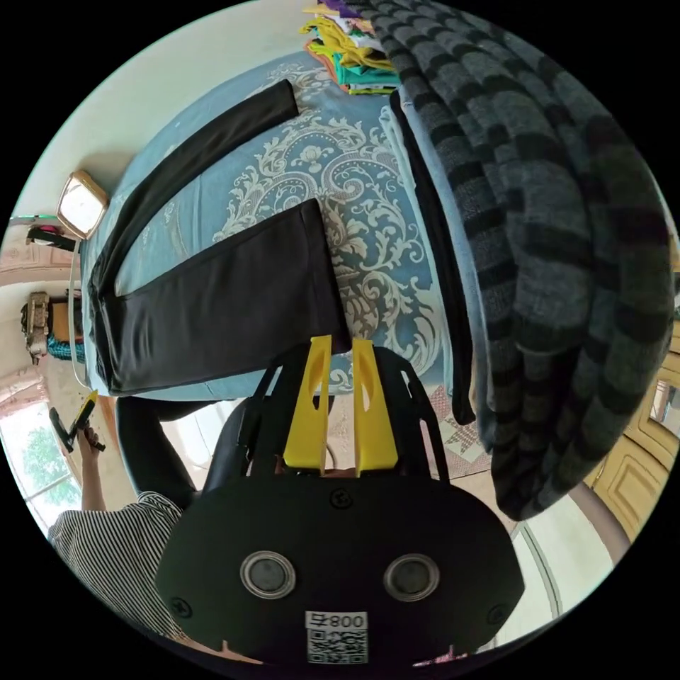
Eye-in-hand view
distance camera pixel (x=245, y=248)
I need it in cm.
20.8 cm
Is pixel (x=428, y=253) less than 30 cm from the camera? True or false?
True
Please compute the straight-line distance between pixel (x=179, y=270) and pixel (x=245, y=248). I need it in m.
0.143 m
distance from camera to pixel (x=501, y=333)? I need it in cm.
7.4 cm
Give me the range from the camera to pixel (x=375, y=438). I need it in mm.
66 mm
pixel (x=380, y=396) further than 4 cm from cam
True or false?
True
